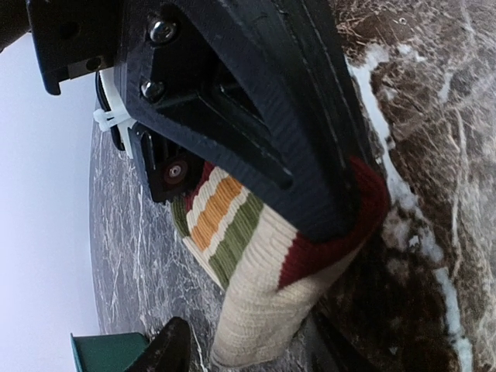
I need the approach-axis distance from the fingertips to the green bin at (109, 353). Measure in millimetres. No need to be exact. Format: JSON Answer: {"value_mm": 59}
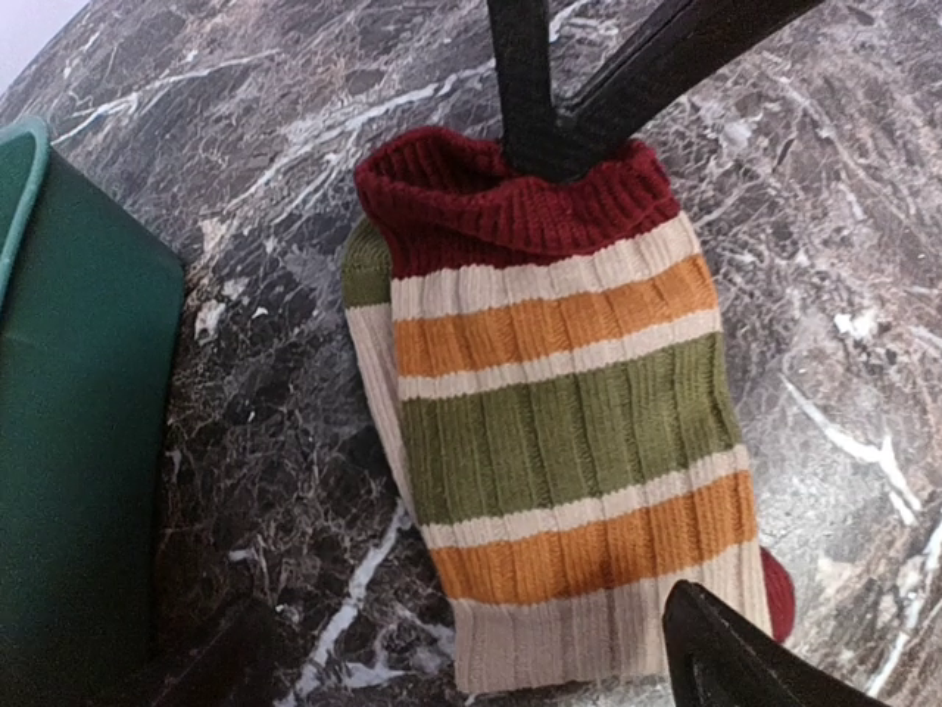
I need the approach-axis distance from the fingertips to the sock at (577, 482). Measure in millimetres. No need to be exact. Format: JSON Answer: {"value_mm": 30}
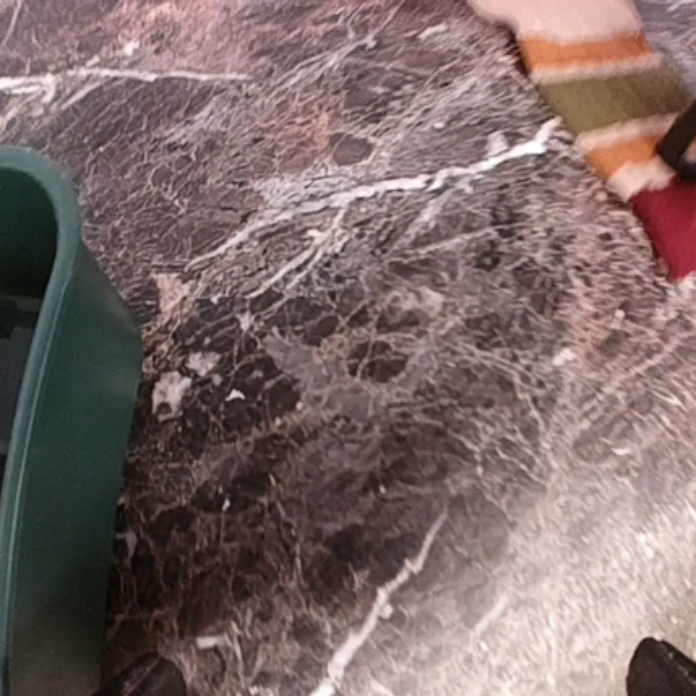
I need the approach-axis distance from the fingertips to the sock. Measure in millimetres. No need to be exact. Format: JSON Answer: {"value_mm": 203}
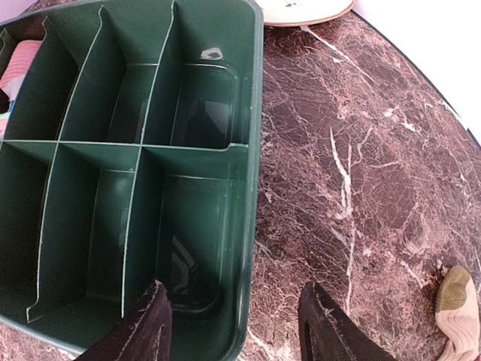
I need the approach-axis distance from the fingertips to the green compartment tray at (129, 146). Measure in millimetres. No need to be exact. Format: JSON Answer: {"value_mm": 70}
